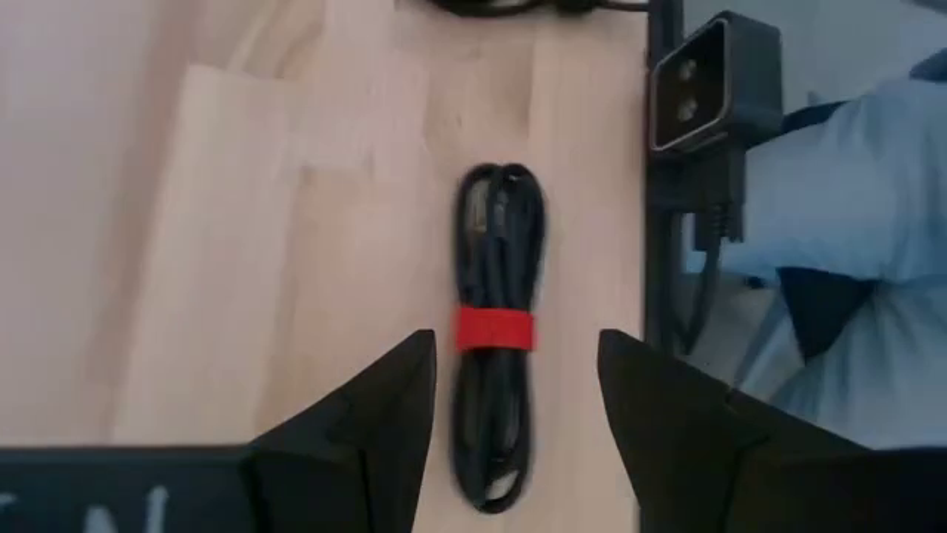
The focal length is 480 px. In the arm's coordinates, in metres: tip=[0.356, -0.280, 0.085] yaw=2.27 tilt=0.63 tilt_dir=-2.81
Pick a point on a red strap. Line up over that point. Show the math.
Red strap: at (491, 327)
Where the gripper would land: (460, 365)
Gap right in the image ≈ 0.008 m
Gap up in the image ≈ 0.013 m
Image right, in the arm's axes = (cos(yaw), sin(yaw)) = (cos(2.27), sin(2.27)) = (-0.644, 0.765)
Image up, in the arm's axes = (-sin(yaw), cos(yaw)) = (-0.765, -0.644)
Move = gap right × image right + gap up × image up = 0.008 × (-0.644, 0.765) + 0.013 × (-0.765, -0.644) = (-0.015, -0.002) m
Target = tip + move = (0.356, -0.280) + (-0.015, -0.002) = (0.341, -0.282) m
Distance to move = √((-0.015)² + (-0.002)²) = 0.015 m
Lined up before the move (within 0.02 m)? 0.015 < 0.02, so yes
